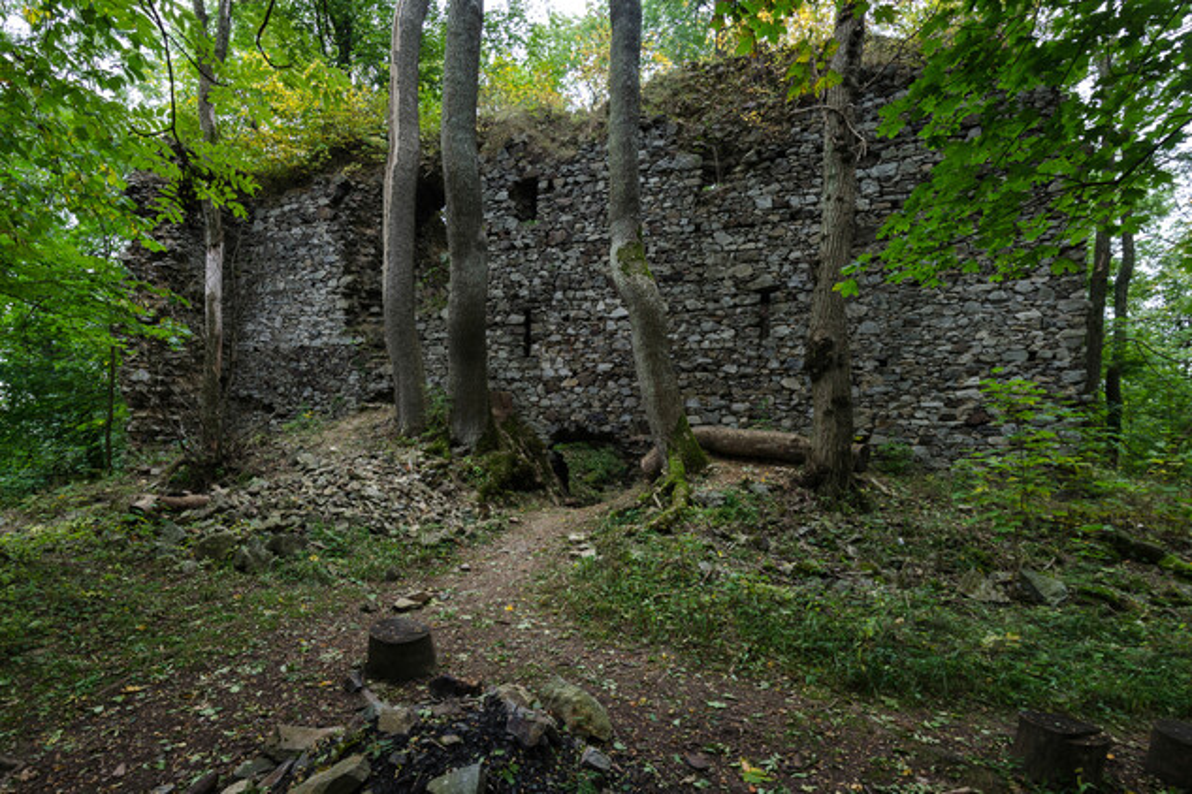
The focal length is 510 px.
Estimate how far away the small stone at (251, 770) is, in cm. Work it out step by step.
Endpoints: (234, 780), (271, 759)
Physical size: about 17.2 cm
Size in pixels = sqrt((271 - 234)^2 + (780 - 759)^2) = 43 px
Depth = focal length * physical size / size in pixels = 510 * 17.2 / 43 = 204.0 cm
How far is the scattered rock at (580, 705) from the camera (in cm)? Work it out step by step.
Endpoints: (548, 681), (609, 741)
Physical size: about 38.6 cm
Size in pixels = sqrt((609 - 548)^2 + (741 - 681)^2) = 86 px
Depth = focal length * physical size / size in pixels = 510 * 38.6 / 86 = 228.9 cm
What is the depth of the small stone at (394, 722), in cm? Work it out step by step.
Endpoints: (376, 719), (417, 719)
Physical size: about 16.8 cm
Size in pixels = 417 - 376 = 41 px
Depth = focal length * physical size / size in pixels = 510 * 16.8 / 41 = 209.0 cm
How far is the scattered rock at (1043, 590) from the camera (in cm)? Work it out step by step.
Endpoints: (1017, 578), (1068, 597)
Physical size: about 41.9 cm
Size in pixels = sqrt((1068 - 1017)^2 + (597 - 578)^2) = 54 px
Depth = focal length * physical size / size in pixels = 510 * 41.9 / 54 = 395.7 cm
